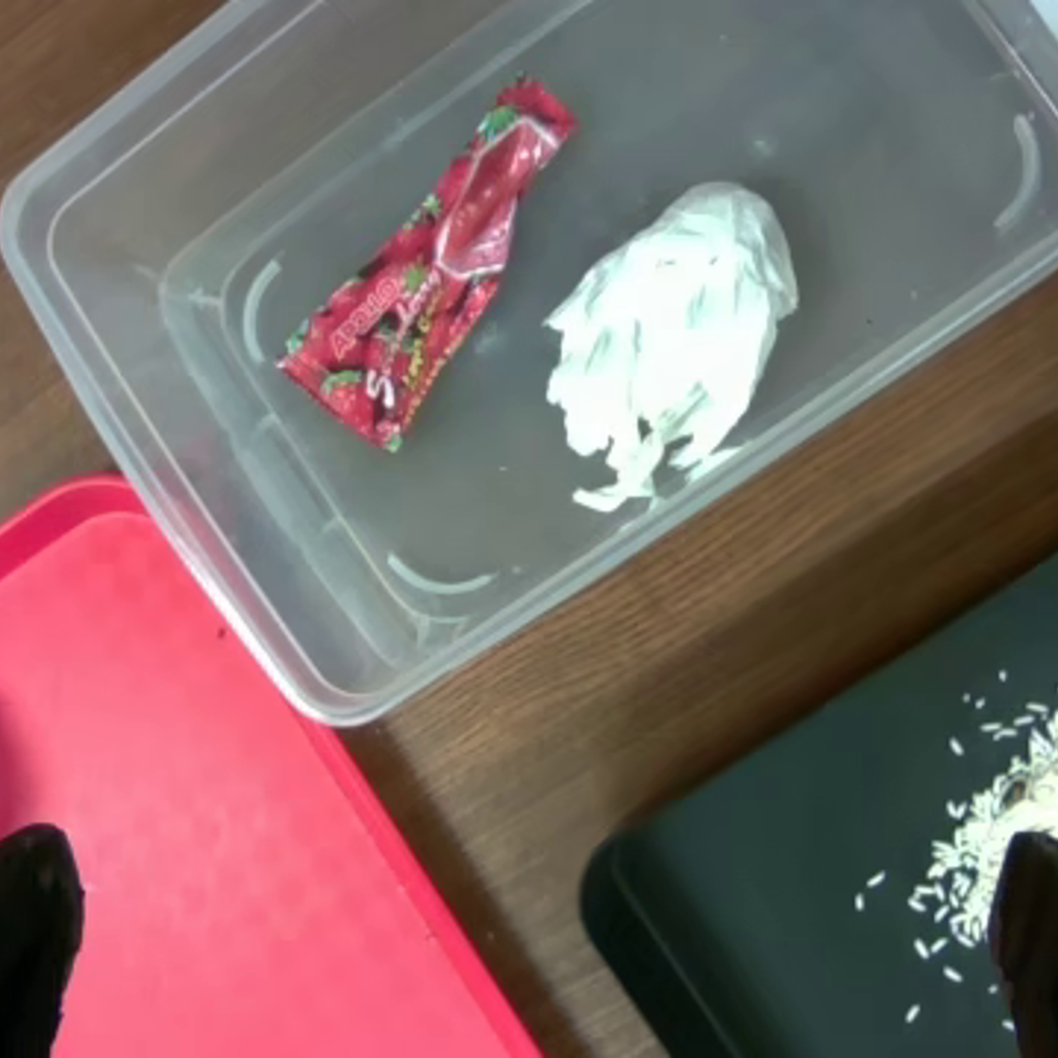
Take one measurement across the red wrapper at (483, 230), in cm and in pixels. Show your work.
Physical size ≈ 13.5 cm
Opposite edges: (327, 412), (574, 124)
Apparent size = √((574 - 327)² + (412 - 124)²) = 379 px
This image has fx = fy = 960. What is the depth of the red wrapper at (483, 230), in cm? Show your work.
Distance = focal length · physical size / apparent size = 960 · 13.5 / 379 = 34.2 cm
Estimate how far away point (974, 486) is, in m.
0.336
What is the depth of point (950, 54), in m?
0.335
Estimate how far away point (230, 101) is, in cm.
28.4
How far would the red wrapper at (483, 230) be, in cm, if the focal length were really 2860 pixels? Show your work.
Distance = focal length · physical size / apparent size = 2860 · 13.5 / 379 = 101.9 cm
